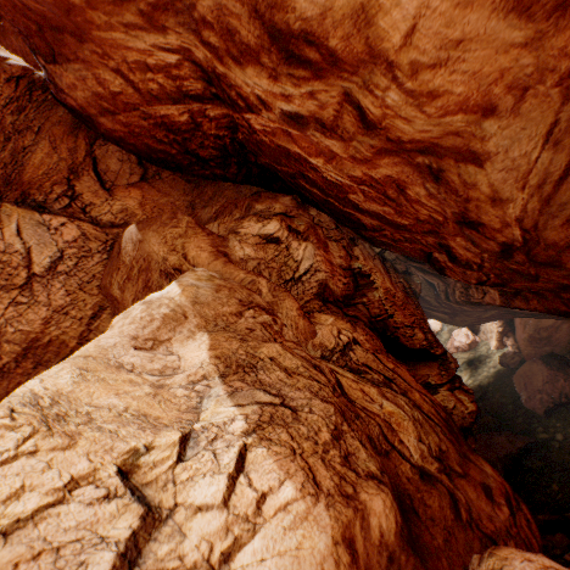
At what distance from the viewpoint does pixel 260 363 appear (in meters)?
8.34

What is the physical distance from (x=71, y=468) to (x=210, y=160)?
13.3 m

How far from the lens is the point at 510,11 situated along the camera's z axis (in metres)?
7.15

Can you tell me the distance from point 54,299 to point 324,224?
1005 centimetres

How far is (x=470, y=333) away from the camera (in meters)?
35.6

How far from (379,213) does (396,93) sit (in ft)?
15.8

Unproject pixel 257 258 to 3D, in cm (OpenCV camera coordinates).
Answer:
(-89, -81, 1316)

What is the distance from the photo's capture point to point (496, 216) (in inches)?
391

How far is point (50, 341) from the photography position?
13179 millimetres

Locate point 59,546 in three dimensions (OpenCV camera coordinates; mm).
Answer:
(-3033, 3525, 5004)

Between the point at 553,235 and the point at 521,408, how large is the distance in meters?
21.6

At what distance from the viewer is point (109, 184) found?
1702 centimetres

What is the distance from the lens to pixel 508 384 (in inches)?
1124

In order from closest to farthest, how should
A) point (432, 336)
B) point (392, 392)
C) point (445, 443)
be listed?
point (445, 443) → point (392, 392) → point (432, 336)

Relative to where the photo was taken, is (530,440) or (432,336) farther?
(530,440)

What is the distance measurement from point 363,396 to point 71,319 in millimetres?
10311

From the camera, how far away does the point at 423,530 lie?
5993 mm

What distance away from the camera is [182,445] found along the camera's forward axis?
20.7 feet

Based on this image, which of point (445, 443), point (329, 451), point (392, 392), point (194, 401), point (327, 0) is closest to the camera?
point (329, 451)

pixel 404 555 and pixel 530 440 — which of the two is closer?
pixel 404 555

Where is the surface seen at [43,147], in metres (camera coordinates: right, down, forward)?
(-9.72, -5.42, 16.67)

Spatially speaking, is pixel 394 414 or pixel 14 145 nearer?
pixel 394 414

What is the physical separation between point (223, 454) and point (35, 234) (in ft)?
39.8
